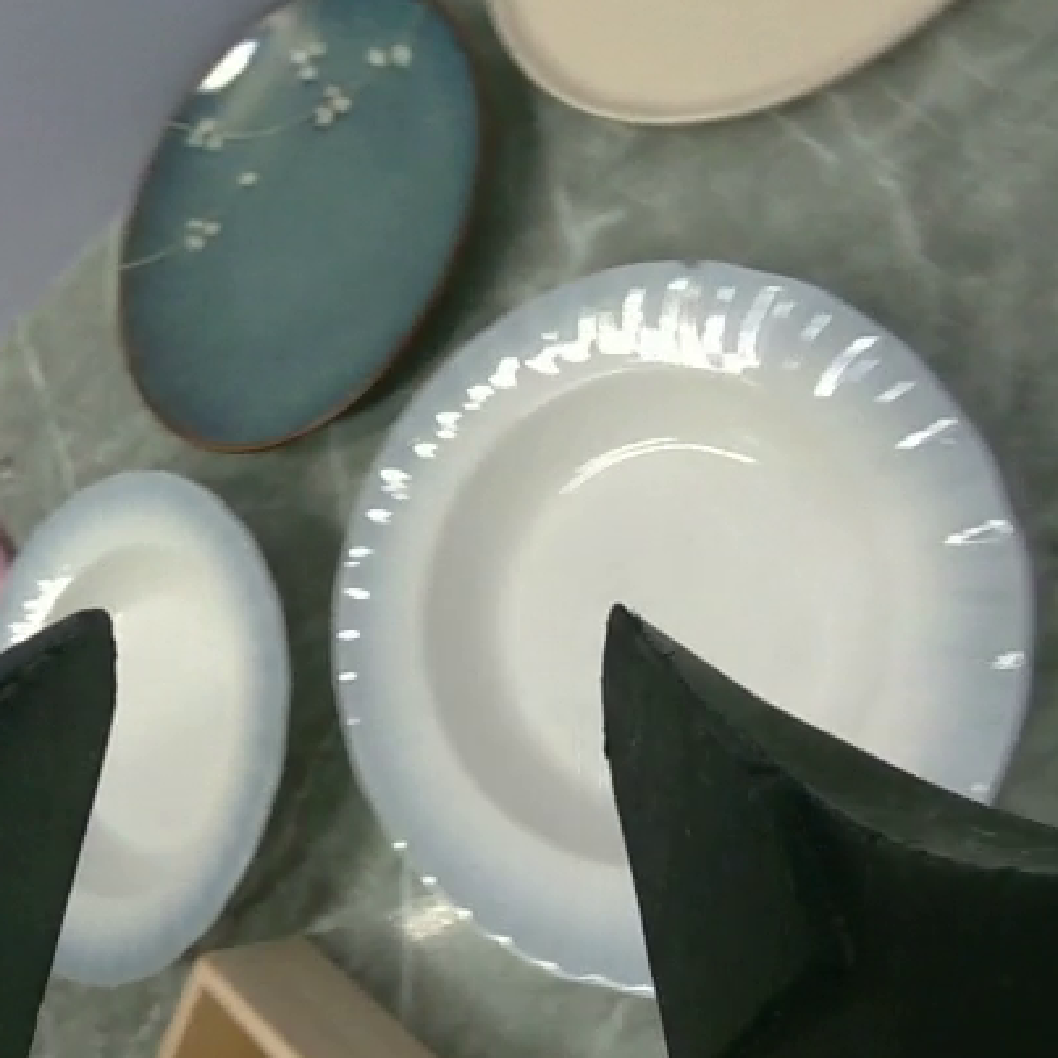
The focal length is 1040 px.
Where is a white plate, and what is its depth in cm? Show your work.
Pixel: (699, 447)
Edge pixels: (361, 775), (971, 430)
Size in pixels = sqrt((971 - 361)^2 + (775 - 430)^2) = 701 px
True size ≈ 20.6 cm
Depth = focal length * true size / size in pixels = 1040 * 20.6 / 701 = 30.6 cm
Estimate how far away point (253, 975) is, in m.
0.35
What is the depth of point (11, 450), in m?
0.58
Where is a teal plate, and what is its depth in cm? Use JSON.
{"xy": [297, 224], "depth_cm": 46.0}
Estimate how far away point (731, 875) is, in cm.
9.0
